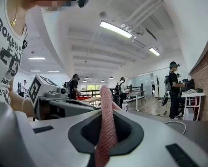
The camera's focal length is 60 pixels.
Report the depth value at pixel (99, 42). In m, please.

2.681

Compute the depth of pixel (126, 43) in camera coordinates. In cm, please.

293.0

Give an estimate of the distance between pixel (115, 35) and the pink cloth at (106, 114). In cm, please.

317.6

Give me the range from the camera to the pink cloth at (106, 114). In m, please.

0.085

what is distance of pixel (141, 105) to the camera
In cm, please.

317.3

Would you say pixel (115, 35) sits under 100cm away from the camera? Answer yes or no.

no

